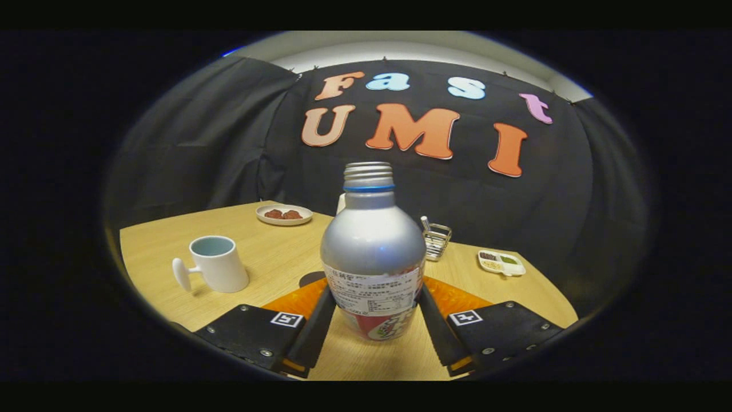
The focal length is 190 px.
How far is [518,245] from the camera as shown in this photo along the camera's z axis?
2.207 ft

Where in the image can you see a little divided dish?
(501, 262)

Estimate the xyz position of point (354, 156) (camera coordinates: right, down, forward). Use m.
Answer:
(-0.078, -0.303, 0.829)

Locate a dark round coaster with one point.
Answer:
(311, 278)

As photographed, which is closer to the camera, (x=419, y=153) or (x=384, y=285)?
(x=384, y=285)

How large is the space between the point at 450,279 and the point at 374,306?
1.194 ft

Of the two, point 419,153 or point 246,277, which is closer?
point 246,277

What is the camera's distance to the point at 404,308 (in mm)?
109

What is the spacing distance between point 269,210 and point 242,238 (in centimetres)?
26.3

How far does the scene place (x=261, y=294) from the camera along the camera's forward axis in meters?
0.237

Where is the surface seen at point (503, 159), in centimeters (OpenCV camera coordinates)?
(56.3, -26.5, 62.4)

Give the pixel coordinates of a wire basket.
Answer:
[437,241]

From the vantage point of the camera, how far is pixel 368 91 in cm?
73.1

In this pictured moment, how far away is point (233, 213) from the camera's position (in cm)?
55.9

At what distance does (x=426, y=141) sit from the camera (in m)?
0.715

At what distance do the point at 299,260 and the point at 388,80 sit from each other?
0.945 metres

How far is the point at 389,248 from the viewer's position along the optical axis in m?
0.093

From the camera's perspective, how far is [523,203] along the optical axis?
0.630 m

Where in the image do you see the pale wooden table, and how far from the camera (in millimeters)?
[269, 262], 337 millimeters

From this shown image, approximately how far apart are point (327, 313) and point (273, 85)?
4.032 feet

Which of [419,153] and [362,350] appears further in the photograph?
[419,153]
